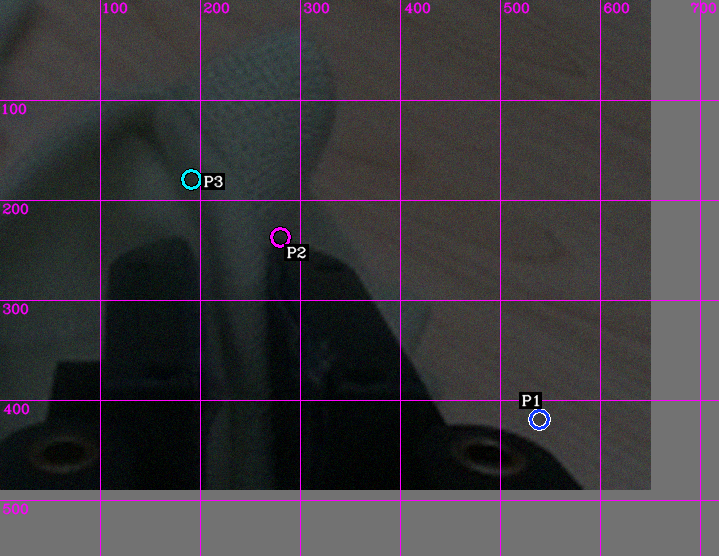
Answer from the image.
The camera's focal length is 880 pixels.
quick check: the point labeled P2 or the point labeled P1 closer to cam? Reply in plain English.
the point labeled P2
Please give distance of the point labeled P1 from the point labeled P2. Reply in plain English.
roughly 12.0 cm
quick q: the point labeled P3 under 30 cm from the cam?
yes
